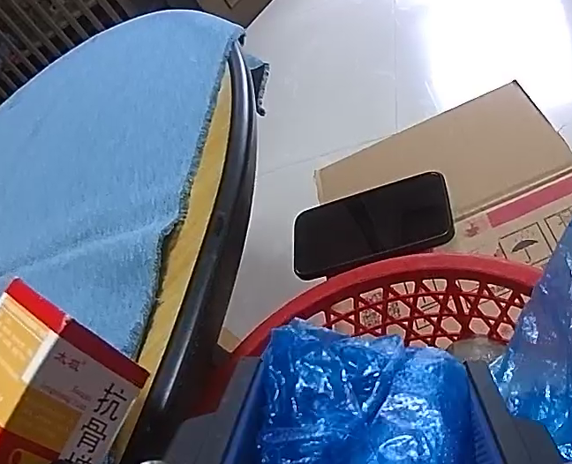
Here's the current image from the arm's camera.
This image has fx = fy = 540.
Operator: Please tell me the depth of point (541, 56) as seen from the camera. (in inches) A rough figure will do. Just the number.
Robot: 44
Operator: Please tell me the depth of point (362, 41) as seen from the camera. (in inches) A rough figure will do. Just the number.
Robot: 61
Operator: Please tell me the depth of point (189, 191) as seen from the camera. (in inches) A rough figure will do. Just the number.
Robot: 13
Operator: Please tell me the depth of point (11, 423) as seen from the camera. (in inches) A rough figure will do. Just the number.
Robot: 5
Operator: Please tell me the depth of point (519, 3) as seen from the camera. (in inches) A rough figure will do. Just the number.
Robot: 51
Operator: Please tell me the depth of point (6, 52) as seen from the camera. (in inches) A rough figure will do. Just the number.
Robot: 88
